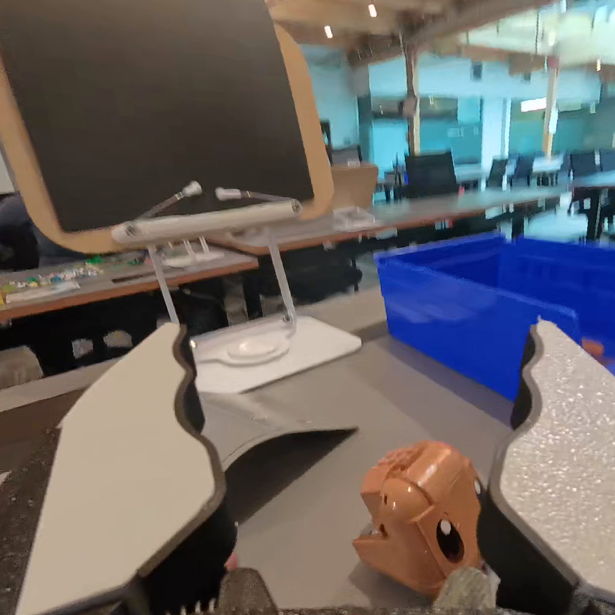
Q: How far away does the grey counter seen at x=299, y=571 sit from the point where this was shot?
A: About 0.229 meters
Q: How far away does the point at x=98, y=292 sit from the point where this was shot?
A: About 1.561 meters
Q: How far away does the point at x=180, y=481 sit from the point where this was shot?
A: About 0.074 meters
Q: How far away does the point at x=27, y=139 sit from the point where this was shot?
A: About 0.449 meters
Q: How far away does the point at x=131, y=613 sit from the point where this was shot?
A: About 0.060 meters
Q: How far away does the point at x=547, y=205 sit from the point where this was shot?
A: About 3.103 meters
